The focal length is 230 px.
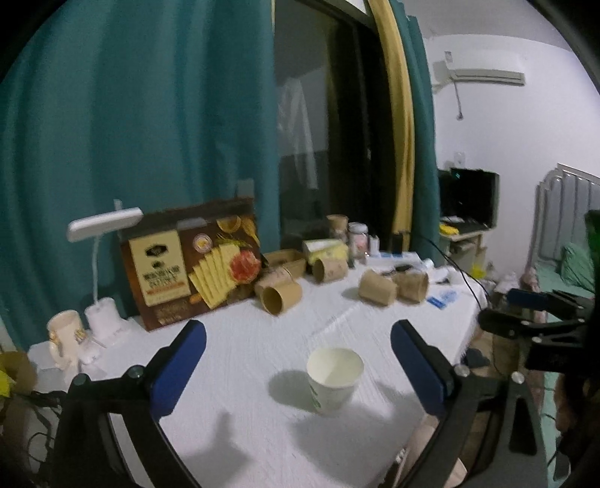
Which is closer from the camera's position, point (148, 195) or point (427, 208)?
point (148, 195)

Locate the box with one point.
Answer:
[288,262]

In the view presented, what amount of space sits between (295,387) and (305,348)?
96mm

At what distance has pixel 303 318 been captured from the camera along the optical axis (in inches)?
19.47

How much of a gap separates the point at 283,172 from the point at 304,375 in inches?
51.43

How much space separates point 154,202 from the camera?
19.05 inches

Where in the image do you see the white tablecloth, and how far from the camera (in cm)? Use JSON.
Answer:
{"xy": [243, 338], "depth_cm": 43.5}

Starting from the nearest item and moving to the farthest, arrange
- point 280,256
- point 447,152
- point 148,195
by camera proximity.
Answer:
point 148,195, point 280,256, point 447,152

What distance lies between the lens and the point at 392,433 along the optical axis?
215 millimetres

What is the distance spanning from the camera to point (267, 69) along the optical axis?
474 millimetres

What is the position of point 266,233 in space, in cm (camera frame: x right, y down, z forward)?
(-9.6, -6.8, 69.7)

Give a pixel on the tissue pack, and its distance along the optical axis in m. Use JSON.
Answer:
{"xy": [336, 253], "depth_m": 0.689}

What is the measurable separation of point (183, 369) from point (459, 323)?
0.53 m

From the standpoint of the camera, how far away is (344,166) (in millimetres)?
1314

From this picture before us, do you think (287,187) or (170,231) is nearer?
(170,231)

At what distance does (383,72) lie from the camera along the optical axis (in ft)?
3.15

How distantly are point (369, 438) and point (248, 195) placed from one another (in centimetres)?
57.9

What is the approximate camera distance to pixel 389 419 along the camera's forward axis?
0.24m

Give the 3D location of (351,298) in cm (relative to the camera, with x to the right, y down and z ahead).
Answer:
(13.6, 10.7, 56.1)

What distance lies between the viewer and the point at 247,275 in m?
0.57
